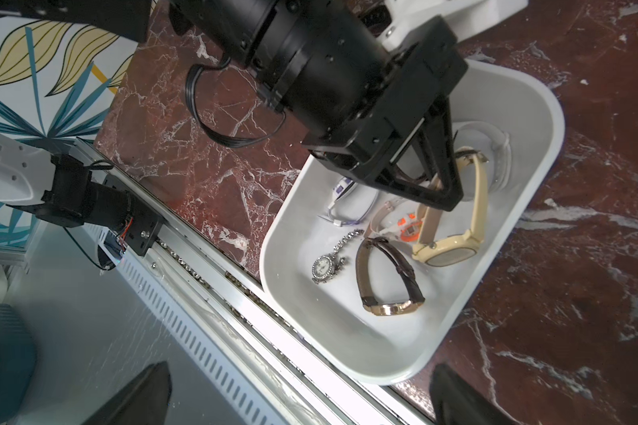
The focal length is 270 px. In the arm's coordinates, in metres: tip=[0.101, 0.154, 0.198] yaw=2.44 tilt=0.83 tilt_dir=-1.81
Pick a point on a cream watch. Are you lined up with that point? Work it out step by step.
Cream watch: pixel (451, 254)
Spot straight below the gripper: (380, 329)
Offset right in the image ≈ 0.062 m
Offset up in the image ≈ 0.055 m
Image right, in the arm's axes = (cos(yaw), sin(yaw)) = (cos(2.44), sin(2.44)) = (-0.764, 0.645)
Image up, in the arm's axes = (-sin(yaw), cos(yaw)) = (-0.645, -0.764)
Move = offset right × image right + offset up × image up = 0.062 × (-0.764, 0.645) + 0.055 × (-0.645, -0.764) = (-0.083, -0.002) m
Goal = tip + move = (0.101, 0.154) + (-0.083, -0.002) = (0.018, 0.152) m
Length of the move = √((-0.083)² + (-0.002)²) = 0.083 m
Lined up (within 0.02 m)? 0.083 ≥ 0.02, so no
